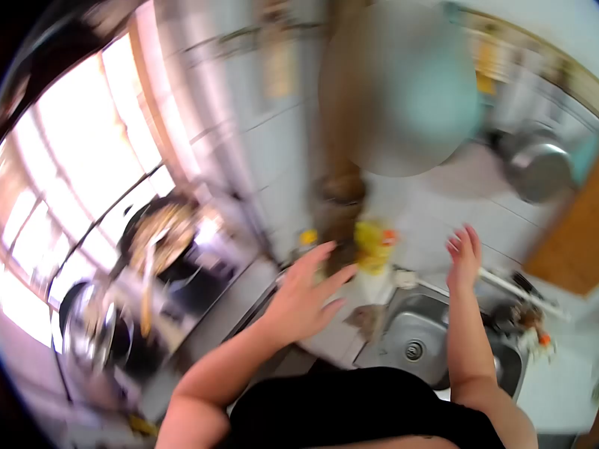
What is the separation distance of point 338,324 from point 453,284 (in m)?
0.480

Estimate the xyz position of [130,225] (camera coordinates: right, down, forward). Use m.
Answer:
(-0.630, 0.005, 0.690)

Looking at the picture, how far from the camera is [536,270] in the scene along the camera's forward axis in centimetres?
42.3

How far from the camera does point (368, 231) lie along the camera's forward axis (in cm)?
69.2

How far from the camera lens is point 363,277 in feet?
2.716

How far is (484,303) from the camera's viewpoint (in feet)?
1.925

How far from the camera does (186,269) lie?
0.694 m

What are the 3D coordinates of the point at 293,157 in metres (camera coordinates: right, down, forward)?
(-0.016, -0.163, 0.552)

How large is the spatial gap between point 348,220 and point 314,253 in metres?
0.315

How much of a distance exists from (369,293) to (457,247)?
1.526 feet

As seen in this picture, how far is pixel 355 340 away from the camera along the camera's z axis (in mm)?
709

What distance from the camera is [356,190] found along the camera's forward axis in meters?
0.535

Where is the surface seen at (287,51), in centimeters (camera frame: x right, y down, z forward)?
(-3.5, -33.7, 35.8)

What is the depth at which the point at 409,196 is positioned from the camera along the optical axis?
550 millimetres

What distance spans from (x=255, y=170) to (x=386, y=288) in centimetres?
64.9

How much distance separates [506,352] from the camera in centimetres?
55.6

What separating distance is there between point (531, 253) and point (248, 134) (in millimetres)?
843
